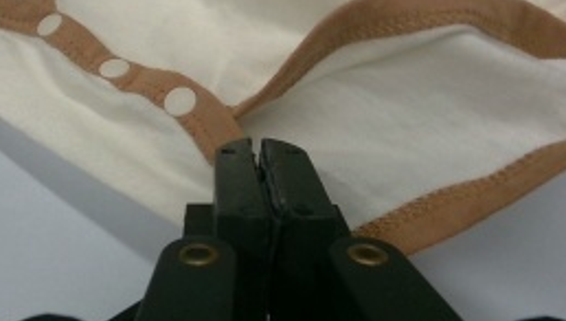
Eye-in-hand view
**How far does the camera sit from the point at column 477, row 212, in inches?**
~5 inches

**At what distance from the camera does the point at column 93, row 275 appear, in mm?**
~126 millimeters

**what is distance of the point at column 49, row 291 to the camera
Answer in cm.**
~12 centimeters

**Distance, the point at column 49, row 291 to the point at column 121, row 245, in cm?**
~2 centimeters

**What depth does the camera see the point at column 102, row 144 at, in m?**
~0.13 meters

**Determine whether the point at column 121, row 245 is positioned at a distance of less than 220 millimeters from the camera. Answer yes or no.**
Yes

